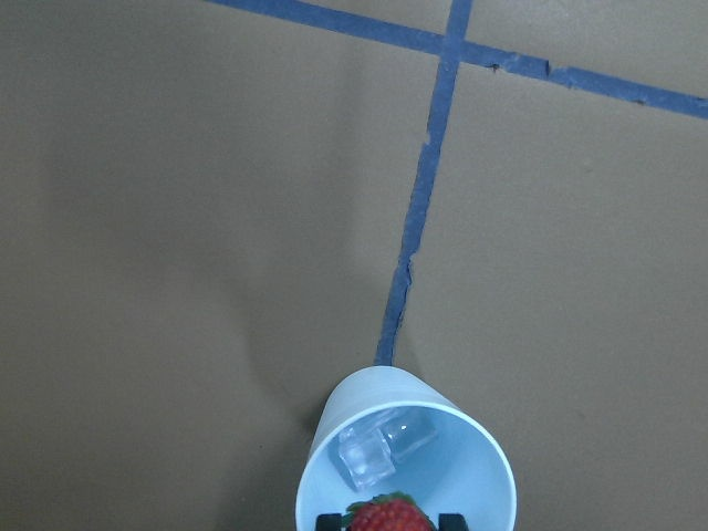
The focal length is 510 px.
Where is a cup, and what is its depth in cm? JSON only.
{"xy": [458, 472], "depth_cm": 22.3}
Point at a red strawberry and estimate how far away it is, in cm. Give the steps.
Pixel: (394, 511)
Edge pixels: (349, 511), (422, 511)
Size in the image = 422 - 349 = 73 px
Actual size: about 2.3 cm
Distance = focal length * actual size / size in the image = 510 * 2.3 / 73 = 16.1 cm
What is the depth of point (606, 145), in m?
0.255
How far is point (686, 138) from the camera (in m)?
0.257
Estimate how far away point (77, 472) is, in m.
0.252
